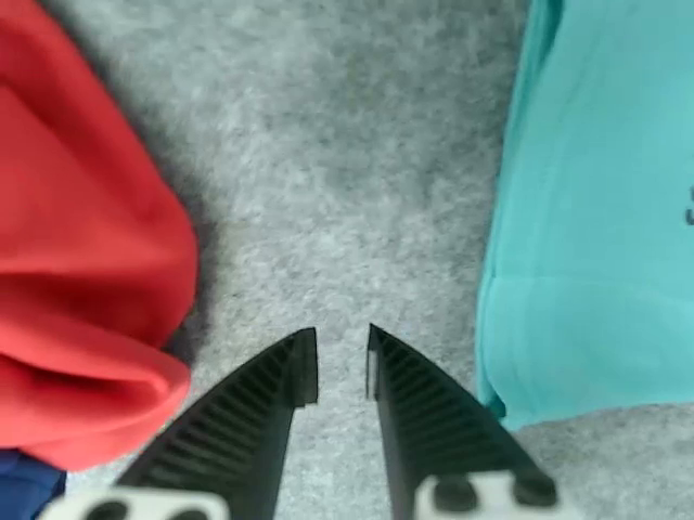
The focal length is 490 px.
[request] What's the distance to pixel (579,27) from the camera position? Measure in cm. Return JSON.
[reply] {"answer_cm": 13.3}
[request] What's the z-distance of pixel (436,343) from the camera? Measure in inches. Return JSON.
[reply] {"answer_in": 7.4}
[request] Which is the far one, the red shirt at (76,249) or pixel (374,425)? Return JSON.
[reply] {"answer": "pixel (374,425)"}
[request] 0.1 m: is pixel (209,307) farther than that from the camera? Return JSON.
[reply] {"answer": true}
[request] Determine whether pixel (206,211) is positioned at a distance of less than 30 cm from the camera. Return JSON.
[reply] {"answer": true}
